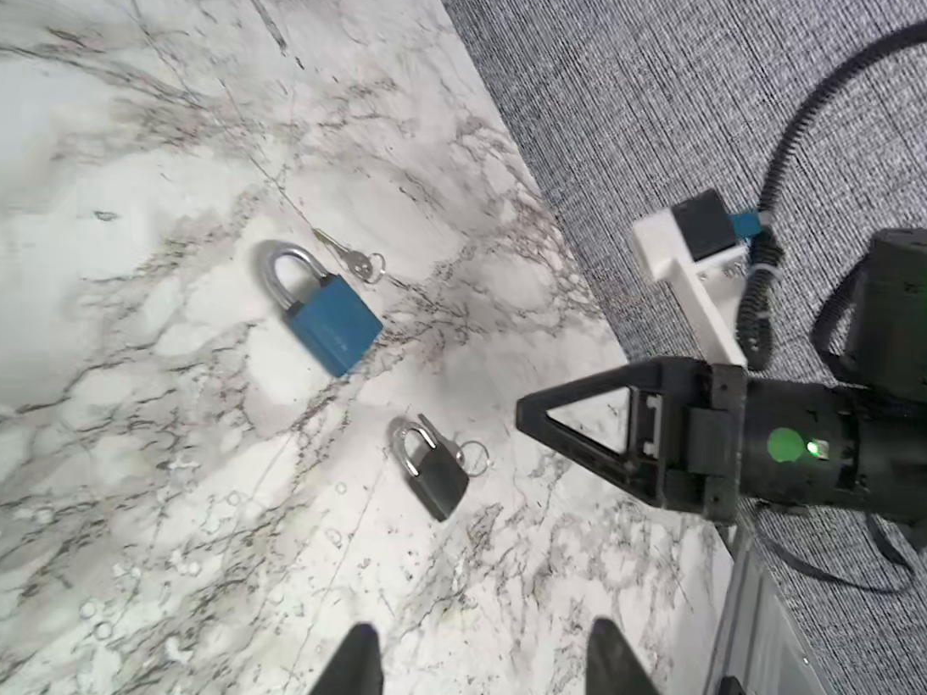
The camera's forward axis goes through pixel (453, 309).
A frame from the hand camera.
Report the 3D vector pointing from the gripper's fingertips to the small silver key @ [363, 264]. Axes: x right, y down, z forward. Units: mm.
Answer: (-72, -88, 263)
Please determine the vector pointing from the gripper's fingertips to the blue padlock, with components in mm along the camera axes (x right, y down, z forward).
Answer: (-75, -53, 202)
